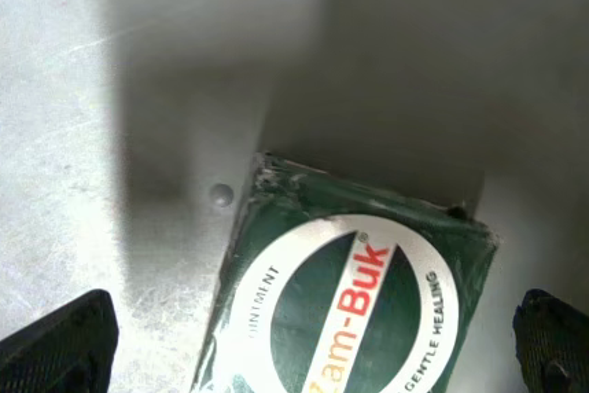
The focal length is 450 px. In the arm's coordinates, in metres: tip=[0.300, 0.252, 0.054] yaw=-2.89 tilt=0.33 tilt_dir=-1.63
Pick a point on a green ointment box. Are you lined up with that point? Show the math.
Green ointment box: pixel (356, 267)
Going straight down, the gripper lands at: (302, 289)
Gap right in the picture ≈ 0.013 m
Gap up in the picture ≈ 0.006 m
Picture right, in the arm's axes = (cos(yaw), sin(yaw)) = (cos(-2.89), sin(-2.89)) = (-0.969, -0.249)
Picture up, in the arm's axes = (-sin(yaw), cos(yaw)) = (0.249, -0.969)
Move = gap right × picture right + gap up × picture up = 0.013 × (-0.969, -0.249) + 0.006 × (0.249, -0.969) = (-0.011, -0.009) m
Goal = tip + move = (0.300, 0.252) + (-0.011, -0.009) = (0.289, 0.243) m
Length of the move = √((-0.011)² + (-0.009)²) = 0.014 m
Lined up (within 0.02 m)? 0.014 < 0.02, so yes
